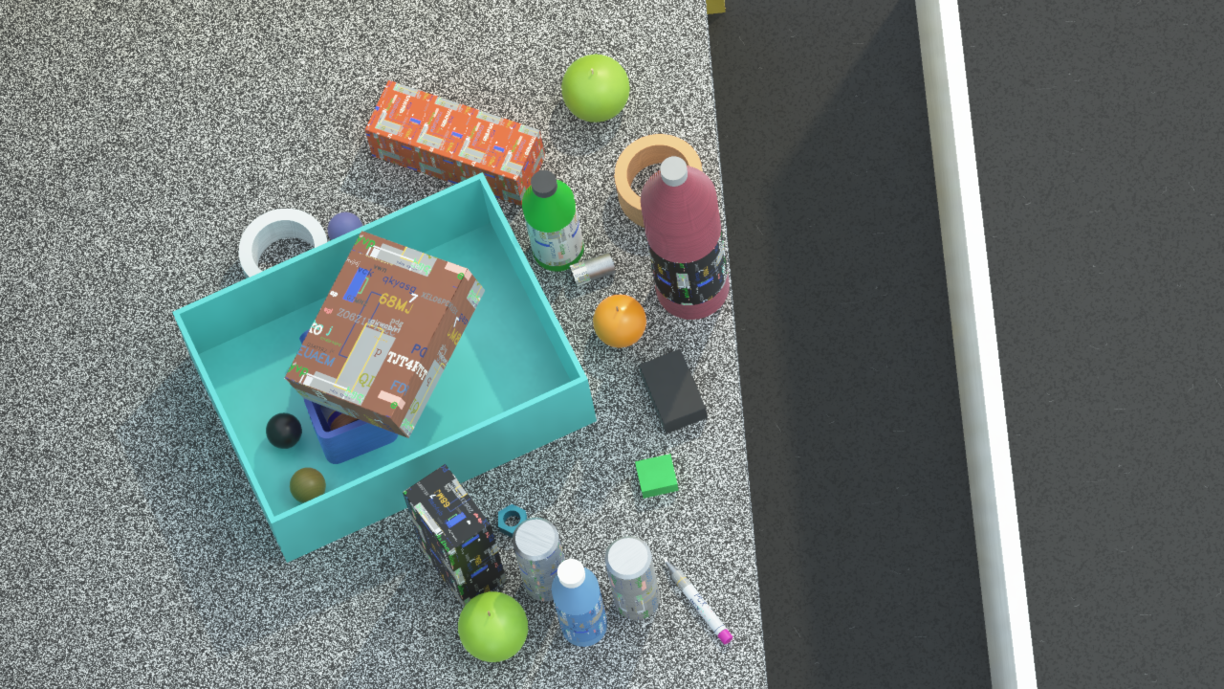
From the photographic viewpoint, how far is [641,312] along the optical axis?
5487 mm

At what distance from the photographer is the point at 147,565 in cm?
545.5

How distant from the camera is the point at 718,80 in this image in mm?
6472

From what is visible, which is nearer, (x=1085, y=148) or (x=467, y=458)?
(x=467, y=458)

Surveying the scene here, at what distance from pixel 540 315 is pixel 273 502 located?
38.5 cm

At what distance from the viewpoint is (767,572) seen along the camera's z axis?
6.159 m

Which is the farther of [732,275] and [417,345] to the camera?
[732,275]

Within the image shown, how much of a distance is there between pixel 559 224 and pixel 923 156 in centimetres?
106.3

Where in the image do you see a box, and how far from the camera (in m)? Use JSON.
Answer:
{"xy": [672, 390], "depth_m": 5.458}

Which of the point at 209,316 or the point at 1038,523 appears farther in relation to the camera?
the point at 1038,523

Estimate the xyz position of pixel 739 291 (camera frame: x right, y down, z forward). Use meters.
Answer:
(0.174, -0.072, 6.335)

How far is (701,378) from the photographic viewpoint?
5.494 m

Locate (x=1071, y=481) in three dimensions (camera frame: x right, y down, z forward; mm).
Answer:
(609, 182, 6177)

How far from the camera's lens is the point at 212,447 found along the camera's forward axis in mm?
5511

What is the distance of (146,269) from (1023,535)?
127.4 centimetres

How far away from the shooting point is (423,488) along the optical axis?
527.7cm

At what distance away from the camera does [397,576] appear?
5.422 m

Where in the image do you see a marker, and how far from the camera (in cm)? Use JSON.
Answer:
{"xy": [699, 604], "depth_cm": 536.0}

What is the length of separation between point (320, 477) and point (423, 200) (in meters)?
0.348
